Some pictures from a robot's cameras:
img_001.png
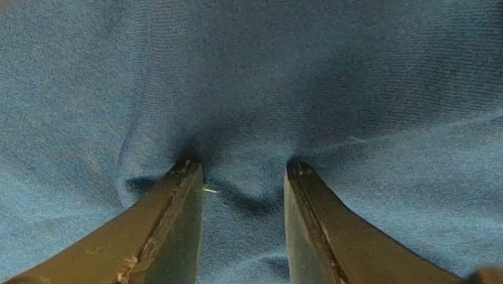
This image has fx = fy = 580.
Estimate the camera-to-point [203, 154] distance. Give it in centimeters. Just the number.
13.7
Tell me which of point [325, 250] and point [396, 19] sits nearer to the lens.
point [325, 250]
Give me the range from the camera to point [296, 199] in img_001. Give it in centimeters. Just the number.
11.5
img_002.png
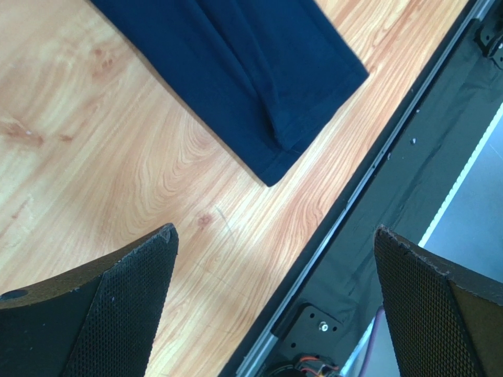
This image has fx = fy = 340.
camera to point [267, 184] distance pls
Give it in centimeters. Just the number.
36.1
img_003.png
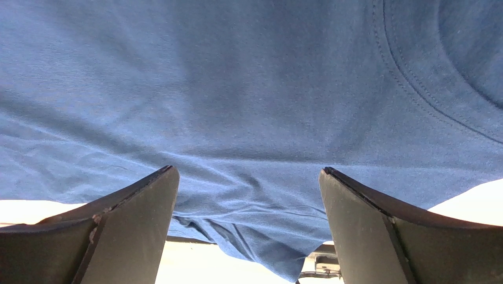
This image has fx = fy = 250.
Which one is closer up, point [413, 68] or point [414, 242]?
point [414, 242]
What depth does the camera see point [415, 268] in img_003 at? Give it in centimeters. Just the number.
6.4
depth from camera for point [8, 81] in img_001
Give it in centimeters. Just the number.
12.8
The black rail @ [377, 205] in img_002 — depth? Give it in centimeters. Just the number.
41.5
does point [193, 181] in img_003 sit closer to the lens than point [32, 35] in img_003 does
No.
